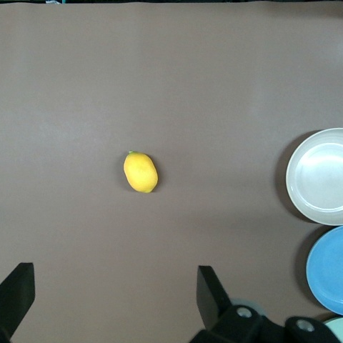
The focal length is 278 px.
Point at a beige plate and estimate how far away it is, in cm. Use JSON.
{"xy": [326, 176], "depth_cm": 57.1}
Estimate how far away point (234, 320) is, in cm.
10.1
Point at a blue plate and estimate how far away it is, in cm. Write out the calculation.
Location: (336, 271)
Opposite edges: (333, 229), (333, 311)
Span in the image = 311 - 229 = 82 px
Actual span ≈ 17.5 cm
Depth = focal length · actual span / span in the image = 278 · 17.5 / 82 = 59.3 cm
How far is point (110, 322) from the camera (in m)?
0.633
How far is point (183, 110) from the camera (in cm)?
59.2
